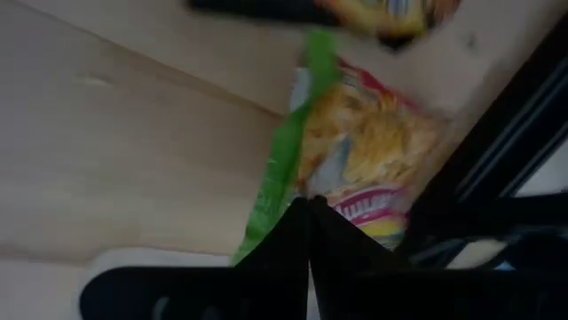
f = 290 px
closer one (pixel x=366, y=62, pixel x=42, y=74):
pixel x=42, y=74
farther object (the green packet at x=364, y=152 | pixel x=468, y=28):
pixel x=468, y=28
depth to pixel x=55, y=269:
16.9 cm
